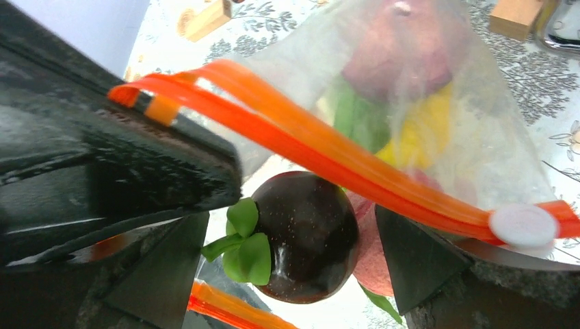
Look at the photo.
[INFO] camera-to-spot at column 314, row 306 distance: 28.2 cm
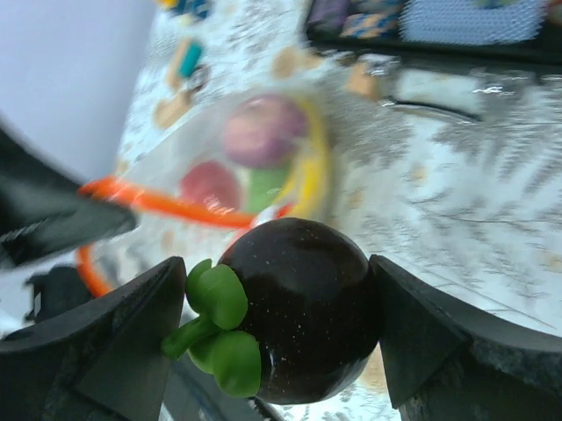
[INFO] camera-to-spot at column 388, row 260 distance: 13.0 cm
